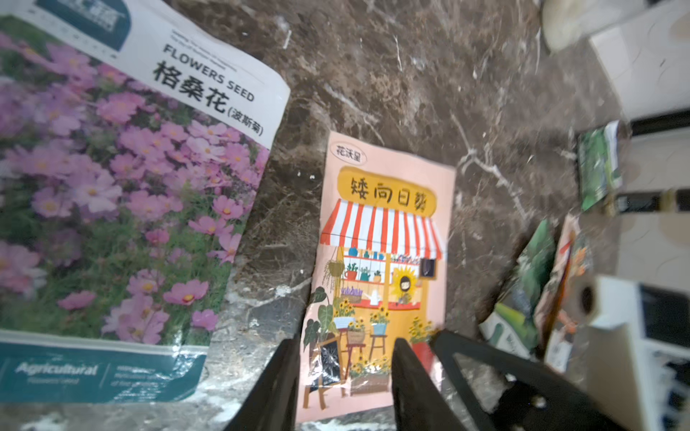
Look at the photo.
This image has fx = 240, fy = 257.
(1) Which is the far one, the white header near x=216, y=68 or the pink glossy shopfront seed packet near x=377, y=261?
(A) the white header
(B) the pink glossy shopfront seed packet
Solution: (B) the pink glossy shopfront seed packet
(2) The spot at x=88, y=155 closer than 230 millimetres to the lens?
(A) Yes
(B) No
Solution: (A) Yes
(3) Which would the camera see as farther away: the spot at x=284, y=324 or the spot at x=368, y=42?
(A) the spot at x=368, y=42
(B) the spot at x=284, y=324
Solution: (A) the spot at x=368, y=42
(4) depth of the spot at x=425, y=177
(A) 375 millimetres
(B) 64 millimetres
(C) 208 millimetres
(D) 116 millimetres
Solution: (C) 208 millimetres
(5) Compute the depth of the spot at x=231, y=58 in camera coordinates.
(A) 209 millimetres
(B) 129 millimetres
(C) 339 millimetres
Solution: (B) 129 millimetres
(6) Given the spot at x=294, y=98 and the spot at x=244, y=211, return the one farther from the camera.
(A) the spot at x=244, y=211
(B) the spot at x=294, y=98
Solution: (B) the spot at x=294, y=98
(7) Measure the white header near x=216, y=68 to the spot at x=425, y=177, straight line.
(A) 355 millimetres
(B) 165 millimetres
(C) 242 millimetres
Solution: (B) 165 millimetres
